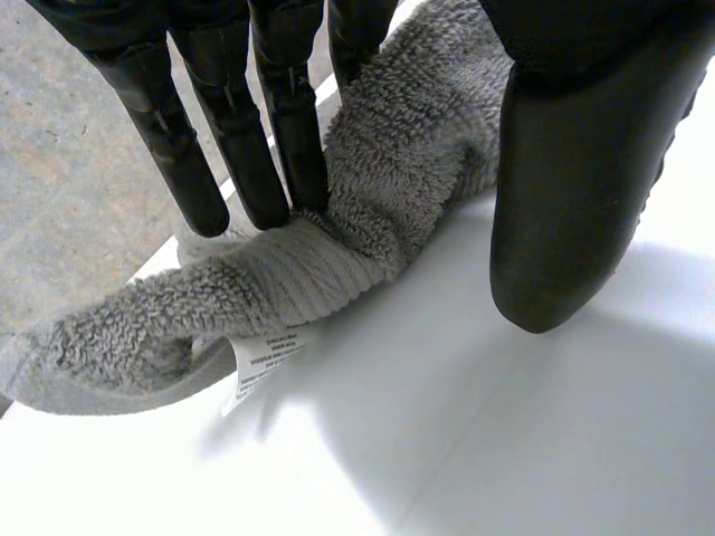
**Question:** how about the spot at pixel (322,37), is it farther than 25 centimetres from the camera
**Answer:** yes

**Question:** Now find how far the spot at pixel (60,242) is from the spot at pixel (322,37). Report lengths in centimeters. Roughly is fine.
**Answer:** 43 centimetres

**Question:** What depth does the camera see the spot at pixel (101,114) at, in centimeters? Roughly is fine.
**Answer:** 50 centimetres

